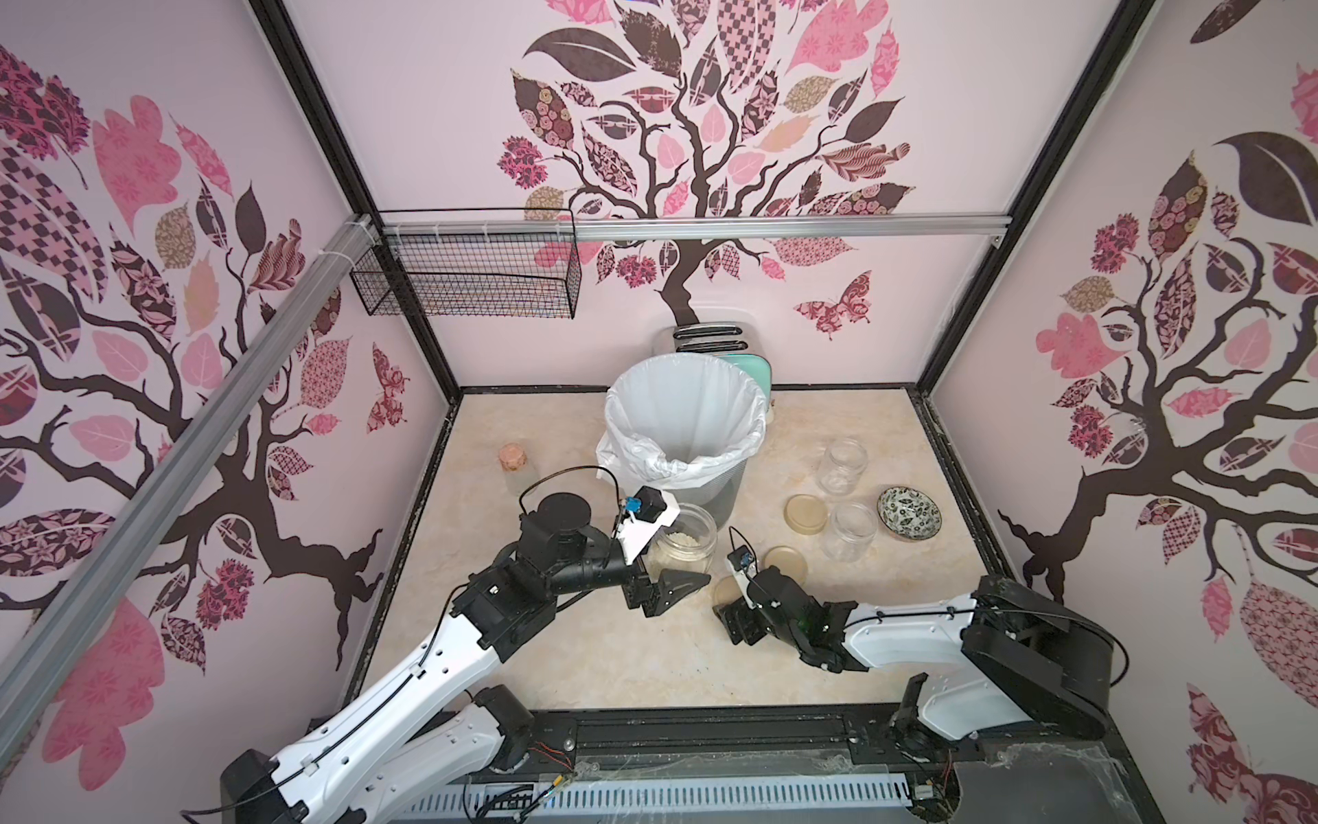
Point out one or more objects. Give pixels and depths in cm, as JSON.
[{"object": "mint green toaster", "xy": [739, 344], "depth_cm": 107.6}]
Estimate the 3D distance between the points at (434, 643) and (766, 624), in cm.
47.4
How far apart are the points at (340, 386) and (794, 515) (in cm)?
86.0
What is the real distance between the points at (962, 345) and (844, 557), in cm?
58.4
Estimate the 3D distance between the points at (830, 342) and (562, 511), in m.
0.896
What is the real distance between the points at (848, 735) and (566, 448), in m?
0.759
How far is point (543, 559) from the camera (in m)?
0.512
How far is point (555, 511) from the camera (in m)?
0.528
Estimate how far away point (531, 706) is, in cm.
79.2
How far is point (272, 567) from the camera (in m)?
0.708
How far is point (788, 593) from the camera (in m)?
0.674
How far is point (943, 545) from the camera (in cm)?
97.3
